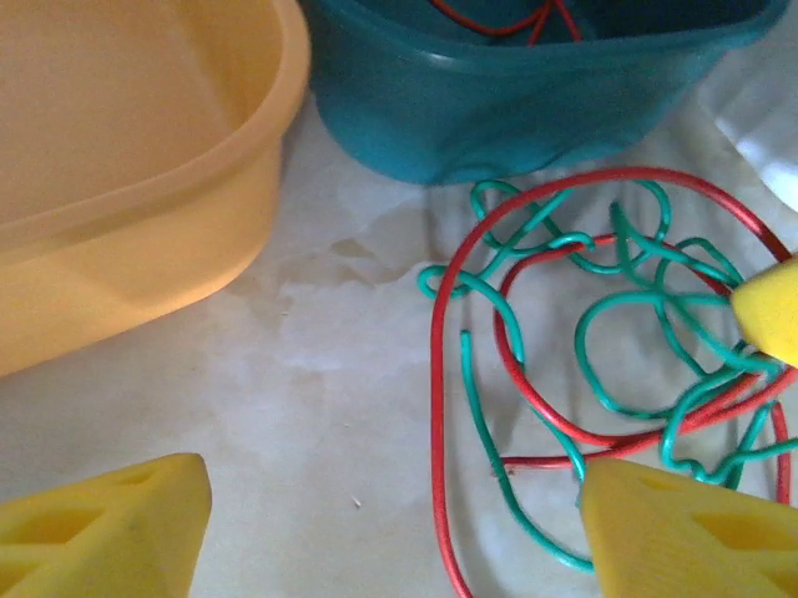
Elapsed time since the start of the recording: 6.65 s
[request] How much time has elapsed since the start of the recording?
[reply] 6.65 seconds
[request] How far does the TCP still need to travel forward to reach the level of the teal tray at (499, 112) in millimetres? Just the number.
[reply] 81
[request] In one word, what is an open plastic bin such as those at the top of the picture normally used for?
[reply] Storage
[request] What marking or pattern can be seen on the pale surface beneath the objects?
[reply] The pale surface has irregular, blotchy brownish patches.
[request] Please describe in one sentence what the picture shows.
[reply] The picture shows tangled red and green cords on a pale, blotchy surface, with an orange-yellow bin and a teal bin behind them and yellow gripper parts at the edges.
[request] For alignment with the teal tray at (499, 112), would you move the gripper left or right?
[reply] right
